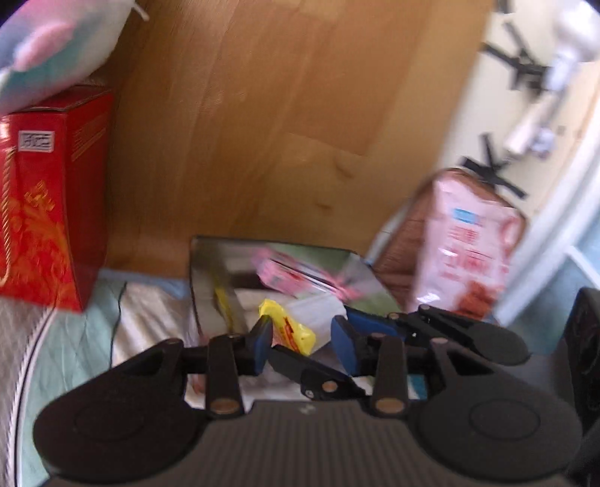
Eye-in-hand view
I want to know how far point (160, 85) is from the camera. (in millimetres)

194 mm

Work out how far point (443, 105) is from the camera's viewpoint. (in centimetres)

25.3 cm

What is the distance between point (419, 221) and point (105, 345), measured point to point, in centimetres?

40.3 cm

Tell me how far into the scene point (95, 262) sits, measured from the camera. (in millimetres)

239 mm

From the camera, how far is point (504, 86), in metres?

0.264 m

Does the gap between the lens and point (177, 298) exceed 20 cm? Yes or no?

yes

